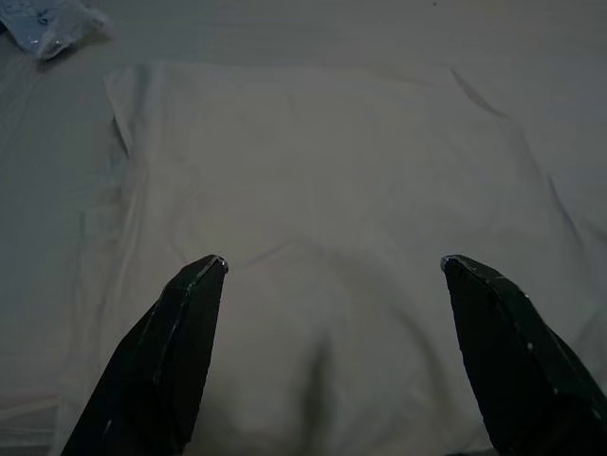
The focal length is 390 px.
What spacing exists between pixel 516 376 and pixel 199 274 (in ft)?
0.237

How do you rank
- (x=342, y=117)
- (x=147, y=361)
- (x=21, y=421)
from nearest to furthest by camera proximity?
(x=147, y=361), (x=21, y=421), (x=342, y=117)

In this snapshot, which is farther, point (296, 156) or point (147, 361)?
point (296, 156)

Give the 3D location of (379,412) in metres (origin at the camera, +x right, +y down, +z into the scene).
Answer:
(0.048, 0.123, 0.254)

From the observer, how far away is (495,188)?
379mm

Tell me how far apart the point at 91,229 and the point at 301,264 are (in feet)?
0.676

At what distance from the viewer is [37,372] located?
0.968 ft

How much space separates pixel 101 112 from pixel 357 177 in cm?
34.2

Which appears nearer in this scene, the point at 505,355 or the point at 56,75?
the point at 505,355

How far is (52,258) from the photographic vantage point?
34.3 centimetres

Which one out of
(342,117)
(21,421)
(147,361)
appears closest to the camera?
(147,361)

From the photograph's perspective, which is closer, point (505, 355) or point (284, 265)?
point (505, 355)

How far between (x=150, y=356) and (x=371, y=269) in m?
0.244

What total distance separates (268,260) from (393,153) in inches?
6.60

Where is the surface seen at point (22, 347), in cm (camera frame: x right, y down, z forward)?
(-22.2, 9.4, 29.9)

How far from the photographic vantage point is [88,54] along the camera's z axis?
0.584m

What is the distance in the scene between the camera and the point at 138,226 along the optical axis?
1.082 feet

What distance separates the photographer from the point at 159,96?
459 millimetres

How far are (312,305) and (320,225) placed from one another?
7.2 centimetres

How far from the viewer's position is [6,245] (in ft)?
1.173

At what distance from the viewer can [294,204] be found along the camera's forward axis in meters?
0.338

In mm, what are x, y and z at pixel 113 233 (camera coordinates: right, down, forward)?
(-177, 6, 350)

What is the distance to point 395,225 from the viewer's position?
330 mm
